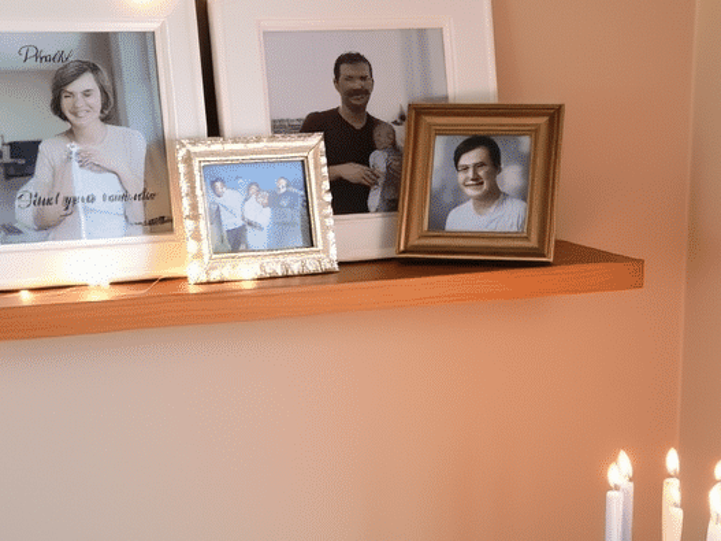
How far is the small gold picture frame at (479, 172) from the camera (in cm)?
185.0
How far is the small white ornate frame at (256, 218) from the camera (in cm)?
174.8
